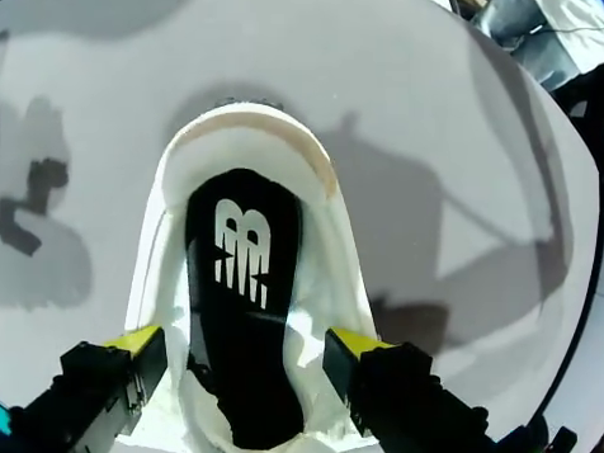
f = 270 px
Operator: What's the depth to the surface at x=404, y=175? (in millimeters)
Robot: 198
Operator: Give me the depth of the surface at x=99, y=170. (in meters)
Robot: 0.151
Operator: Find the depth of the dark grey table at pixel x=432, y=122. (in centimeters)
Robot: 20.1
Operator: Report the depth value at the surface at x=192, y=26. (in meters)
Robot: 0.155
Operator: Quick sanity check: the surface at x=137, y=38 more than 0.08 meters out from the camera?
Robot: yep
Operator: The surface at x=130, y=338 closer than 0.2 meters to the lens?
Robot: yep
